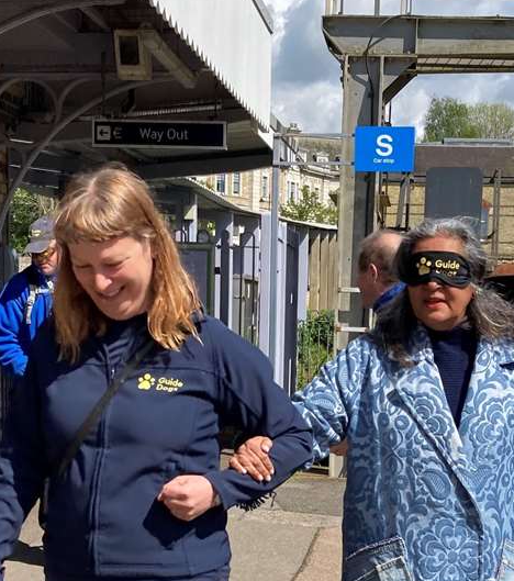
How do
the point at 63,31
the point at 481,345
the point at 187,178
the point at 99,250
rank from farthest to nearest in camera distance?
the point at 187,178 → the point at 63,31 → the point at 481,345 → the point at 99,250

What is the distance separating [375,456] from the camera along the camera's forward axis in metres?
2.87

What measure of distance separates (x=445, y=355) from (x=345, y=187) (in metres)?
7.98

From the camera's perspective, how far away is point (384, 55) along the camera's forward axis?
37.3ft

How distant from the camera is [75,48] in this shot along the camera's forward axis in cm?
859

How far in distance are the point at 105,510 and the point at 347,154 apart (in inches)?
348

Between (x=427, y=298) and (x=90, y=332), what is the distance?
0.91m

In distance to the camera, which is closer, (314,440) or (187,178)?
(314,440)

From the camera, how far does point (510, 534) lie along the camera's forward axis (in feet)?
9.31

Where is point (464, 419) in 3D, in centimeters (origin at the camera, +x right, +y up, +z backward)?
(55, -34, -283)

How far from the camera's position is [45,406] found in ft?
8.40

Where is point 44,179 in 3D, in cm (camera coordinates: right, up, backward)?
(-251, 130, -1318)

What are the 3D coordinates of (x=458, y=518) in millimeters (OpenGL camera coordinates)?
(526, -596, -2767)

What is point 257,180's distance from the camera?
69672 mm

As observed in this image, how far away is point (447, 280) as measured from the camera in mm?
2850

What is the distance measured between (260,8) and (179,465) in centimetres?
706

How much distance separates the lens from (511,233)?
4880cm

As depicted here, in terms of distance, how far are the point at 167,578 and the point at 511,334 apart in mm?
1186

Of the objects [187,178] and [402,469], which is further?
[187,178]

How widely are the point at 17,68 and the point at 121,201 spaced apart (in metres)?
6.96

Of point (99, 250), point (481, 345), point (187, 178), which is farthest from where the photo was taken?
point (187, 178)

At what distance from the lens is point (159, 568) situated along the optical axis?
2429 millimetres
